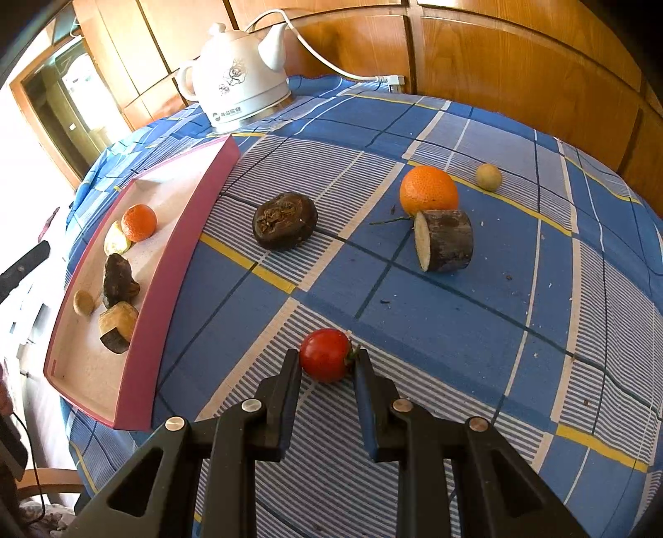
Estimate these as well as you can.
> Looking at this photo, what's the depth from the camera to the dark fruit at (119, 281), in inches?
5.8 in
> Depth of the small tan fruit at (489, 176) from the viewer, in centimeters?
16.1 cm
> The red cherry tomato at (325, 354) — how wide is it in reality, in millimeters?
23 mm
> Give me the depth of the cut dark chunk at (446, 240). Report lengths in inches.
4.7 in
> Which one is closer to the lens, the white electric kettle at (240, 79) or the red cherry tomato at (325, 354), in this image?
The red cherry tomato
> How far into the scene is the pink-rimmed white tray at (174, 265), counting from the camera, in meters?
0.161 m
